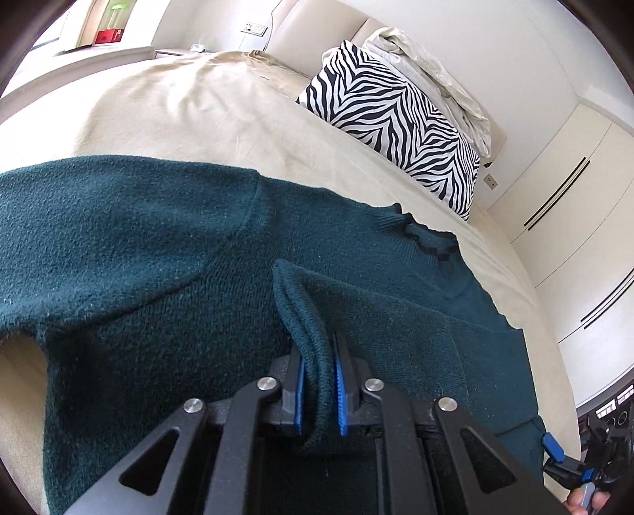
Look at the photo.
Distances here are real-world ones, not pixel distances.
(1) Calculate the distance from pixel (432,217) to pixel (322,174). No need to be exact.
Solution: 0.24 meters
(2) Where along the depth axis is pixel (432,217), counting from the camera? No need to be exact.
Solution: 0.39 meters
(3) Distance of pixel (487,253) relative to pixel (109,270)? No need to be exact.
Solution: 0.68 meters
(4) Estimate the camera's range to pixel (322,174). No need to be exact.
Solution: 0.25 meters
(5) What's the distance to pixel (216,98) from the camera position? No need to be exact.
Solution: 0.26 meters
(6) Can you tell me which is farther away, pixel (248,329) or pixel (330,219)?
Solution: Pixel (330,219)
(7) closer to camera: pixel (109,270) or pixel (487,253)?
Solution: Pixel (109,270)
